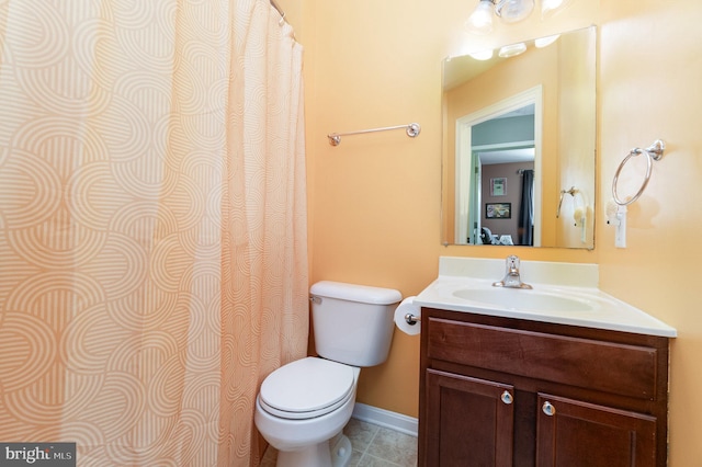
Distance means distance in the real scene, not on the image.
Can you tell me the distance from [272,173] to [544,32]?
1339mm

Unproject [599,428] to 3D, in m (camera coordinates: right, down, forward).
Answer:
(0.68, 0.53, 0.76)

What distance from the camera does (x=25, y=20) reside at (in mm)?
554

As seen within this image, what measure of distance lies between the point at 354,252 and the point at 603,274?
108 centimetres

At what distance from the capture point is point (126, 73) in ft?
2.31

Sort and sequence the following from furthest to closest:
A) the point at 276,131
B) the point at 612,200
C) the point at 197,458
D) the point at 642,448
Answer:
the point at 276,131
the point at 612,200
the point at 197,458
the point at 642,448

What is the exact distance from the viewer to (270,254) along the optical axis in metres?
1.26

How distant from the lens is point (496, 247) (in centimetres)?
130

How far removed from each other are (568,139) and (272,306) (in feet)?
4.86

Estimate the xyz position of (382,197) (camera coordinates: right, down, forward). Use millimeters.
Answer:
(168, -192, 1504)

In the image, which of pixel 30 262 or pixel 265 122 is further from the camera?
pixel 265 122

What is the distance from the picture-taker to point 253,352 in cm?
113

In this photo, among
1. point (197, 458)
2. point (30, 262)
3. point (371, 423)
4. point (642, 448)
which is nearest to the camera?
point (30, 262)

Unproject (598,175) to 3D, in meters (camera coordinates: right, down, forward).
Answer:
(1.00, -0.23, 1.13)

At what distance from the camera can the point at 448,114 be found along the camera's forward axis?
136cm

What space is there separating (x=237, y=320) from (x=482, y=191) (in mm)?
1210

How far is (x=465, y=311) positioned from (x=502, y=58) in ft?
3.80

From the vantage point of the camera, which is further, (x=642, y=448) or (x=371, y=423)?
(x=371, y=423)

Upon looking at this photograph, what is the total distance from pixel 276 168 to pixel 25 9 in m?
0.80

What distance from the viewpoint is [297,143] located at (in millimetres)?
1446

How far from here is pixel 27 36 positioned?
0.56 meters

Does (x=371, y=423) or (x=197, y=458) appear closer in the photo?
(x=197, y=458)

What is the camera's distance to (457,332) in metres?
0.92
